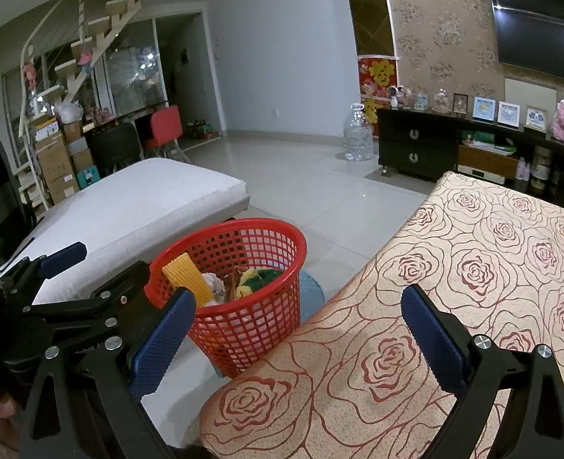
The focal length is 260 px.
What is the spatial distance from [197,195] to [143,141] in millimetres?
2097

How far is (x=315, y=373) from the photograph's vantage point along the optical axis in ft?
0.745

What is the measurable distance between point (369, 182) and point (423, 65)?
3.119 ft

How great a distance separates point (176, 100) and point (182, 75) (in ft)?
2.004

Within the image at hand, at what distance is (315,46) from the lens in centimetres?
185.8

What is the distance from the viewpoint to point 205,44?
297.9 centimetres

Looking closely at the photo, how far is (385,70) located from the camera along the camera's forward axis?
1.510 metres

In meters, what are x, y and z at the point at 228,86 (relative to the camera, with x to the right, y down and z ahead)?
(-0.774, -1.957, 3.123)

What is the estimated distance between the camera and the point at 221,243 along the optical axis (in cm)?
40.6

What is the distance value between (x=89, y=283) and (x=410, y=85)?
2014 mm

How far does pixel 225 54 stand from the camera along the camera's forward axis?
282.9 centimetres

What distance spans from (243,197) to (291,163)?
4.683ft

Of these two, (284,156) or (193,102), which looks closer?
(284,156)

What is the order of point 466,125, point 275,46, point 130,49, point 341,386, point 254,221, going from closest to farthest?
point 341,386, point 254,221, point 466,125, point 275,46, point 130,49

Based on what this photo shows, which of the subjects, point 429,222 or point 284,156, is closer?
point 429,222

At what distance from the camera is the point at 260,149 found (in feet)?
8.449

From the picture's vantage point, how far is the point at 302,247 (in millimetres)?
294

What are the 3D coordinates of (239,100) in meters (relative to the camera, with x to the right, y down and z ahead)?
(-0.588, -1.704, 3.087)

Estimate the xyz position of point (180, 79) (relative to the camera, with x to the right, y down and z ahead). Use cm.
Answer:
(-196.6, -277.8, 397.3)

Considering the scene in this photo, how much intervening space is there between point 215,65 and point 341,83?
224.2 cm

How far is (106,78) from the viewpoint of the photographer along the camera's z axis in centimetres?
228.1

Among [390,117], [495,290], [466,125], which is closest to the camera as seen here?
[495,290]

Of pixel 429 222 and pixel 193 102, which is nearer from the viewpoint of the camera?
pixel 429 222
